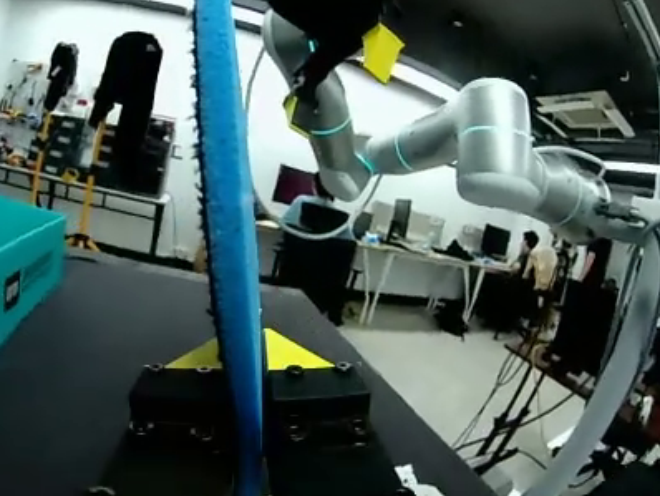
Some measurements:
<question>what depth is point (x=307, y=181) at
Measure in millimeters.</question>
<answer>Estimated at 3251 mm.</answer>
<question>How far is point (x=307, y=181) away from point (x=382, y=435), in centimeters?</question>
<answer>Straight line: 292.3 cm.</answer>
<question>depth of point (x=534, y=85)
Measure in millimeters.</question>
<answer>3586 mm from the camera.</answer>
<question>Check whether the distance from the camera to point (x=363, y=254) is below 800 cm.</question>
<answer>Yes</answer>
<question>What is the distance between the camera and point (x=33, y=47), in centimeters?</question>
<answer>204.7 cm.</answer>
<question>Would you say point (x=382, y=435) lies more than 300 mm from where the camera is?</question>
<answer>Yes</answer>
